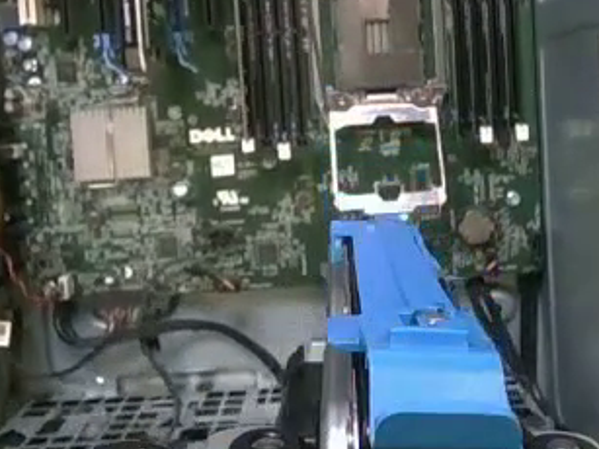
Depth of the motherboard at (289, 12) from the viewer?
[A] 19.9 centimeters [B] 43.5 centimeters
[B]
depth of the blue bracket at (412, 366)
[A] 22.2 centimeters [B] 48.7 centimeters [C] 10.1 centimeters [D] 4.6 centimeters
[C]
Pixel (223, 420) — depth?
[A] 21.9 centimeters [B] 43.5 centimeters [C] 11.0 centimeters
[B]
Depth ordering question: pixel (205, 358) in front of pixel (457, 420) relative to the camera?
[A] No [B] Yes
[A]
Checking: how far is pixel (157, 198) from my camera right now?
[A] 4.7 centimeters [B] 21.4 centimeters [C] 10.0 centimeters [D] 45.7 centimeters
[D]
